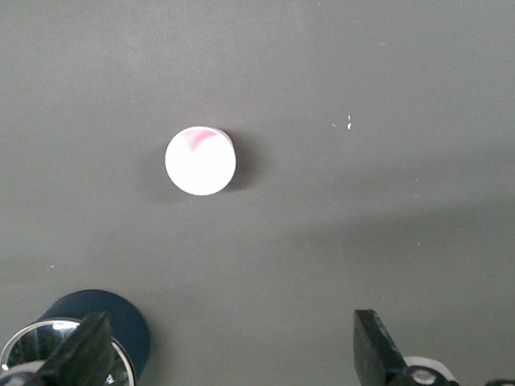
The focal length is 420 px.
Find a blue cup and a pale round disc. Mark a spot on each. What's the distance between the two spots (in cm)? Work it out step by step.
Blue cup: pixel (131, 327), depth ≈ 54.9 cm
Pale round disc: pixel (200, 161), depth ≈ 49.2 cm
Offset in the image plane ≈ 24.0 cm
Depth offset = 54.9 - 49.2 = 5.7 cm
Straight-line distance = √(offset in the image plane² + depth offset²) = √(24.0² + 5.7²) = 24.7 cm
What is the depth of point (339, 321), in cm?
57.1
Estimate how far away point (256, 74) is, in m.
0.501
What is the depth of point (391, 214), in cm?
53.3
